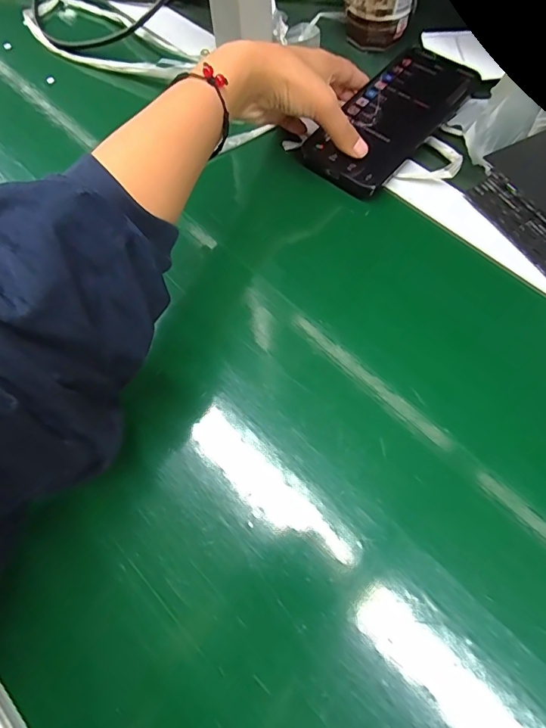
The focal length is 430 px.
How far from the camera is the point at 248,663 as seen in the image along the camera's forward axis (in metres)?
0.23

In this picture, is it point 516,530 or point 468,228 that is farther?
point 468,228

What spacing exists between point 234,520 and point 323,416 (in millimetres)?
84

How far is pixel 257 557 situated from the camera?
0.804 feet

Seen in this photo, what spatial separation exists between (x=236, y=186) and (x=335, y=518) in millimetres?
412

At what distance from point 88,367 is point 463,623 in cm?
23.2

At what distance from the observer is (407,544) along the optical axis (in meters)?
0.24

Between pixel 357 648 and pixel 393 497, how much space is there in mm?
81

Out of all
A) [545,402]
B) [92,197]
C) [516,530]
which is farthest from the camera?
[545,402]

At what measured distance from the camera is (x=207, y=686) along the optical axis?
0.741 feet

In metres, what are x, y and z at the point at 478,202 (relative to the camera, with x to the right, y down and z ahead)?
(0.159, -0.125, 0.333)

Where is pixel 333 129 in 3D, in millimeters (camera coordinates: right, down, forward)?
(44, -171, 314)

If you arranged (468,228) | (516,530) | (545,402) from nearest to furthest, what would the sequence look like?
(516,530)
(468,228)
(545,402)

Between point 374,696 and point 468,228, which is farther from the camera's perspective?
point 468,228

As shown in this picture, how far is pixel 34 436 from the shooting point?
17.8cm

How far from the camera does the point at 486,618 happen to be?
23.1 centimetres

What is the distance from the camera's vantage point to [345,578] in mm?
239

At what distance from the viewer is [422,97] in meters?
0.36

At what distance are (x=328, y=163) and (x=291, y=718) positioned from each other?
14.47 inches

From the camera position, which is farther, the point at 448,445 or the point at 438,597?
the point at 448,445

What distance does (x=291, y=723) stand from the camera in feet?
0.71

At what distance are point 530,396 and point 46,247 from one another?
423 millimetres

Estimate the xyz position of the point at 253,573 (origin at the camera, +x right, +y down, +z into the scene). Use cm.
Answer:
(-1.1, 11.8, 24.2)
